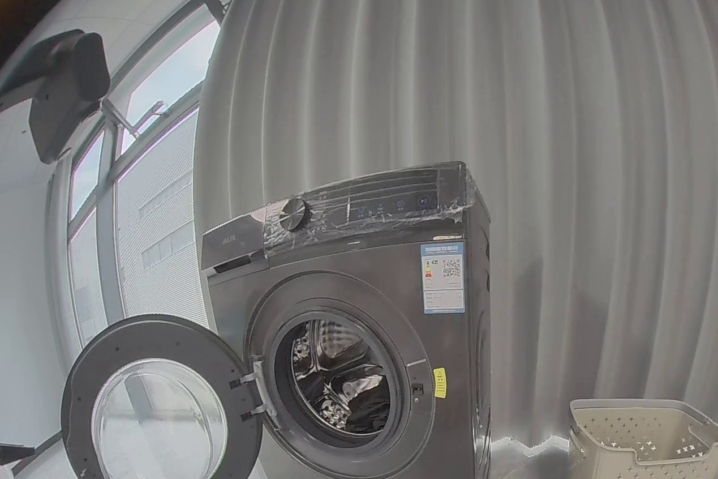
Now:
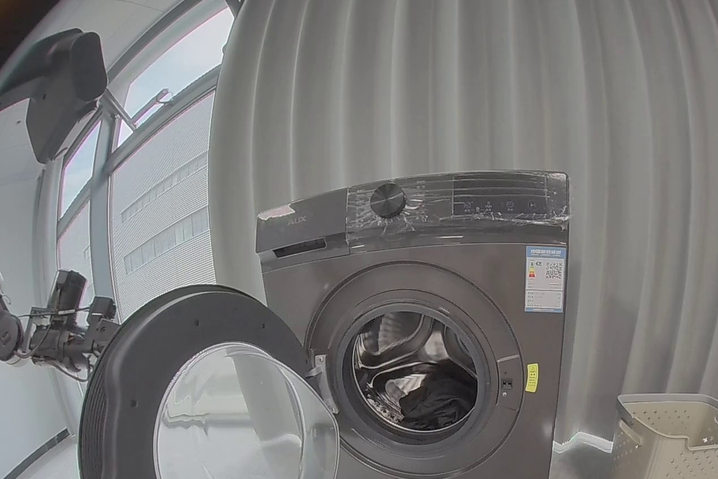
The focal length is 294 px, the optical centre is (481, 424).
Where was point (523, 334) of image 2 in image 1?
[426, 338]
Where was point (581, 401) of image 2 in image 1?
[552, 405]
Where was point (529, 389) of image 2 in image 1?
[439, 395]
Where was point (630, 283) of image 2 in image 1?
[600, 279]
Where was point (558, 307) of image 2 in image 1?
[459, 307]
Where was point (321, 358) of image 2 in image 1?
[258, 364]
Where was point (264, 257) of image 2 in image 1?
[208, 273]
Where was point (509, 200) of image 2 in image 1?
[401, 199]
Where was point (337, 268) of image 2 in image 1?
[262, 281]
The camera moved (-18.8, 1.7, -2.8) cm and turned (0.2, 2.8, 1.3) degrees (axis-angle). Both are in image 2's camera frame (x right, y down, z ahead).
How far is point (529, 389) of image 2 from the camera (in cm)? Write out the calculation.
In image 1: (439, 395)
Lens distortion: small
Corrected for the turn = (439, 395) rotated by (-0.2, -2.8, -1.3) degrees = (424, 397)
Disparity in x = 424 - 529 = -105 px
Pixels from centre = 424 - 481 = -57 px
Depth = (focal length * move right - pixels from centre * move ahead) / disparity = (294 * (-18.8) - (-57) * (-2.8)) / (-105) = (-5527.2 - 159.6) / (-105) = -5686.8 / (-105) = 54.2 cm
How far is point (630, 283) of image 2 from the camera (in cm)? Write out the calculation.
In image 1: (600, 279)
Lens distortion: too large to triangulate
Estimated depth ≈ 91.2 cm
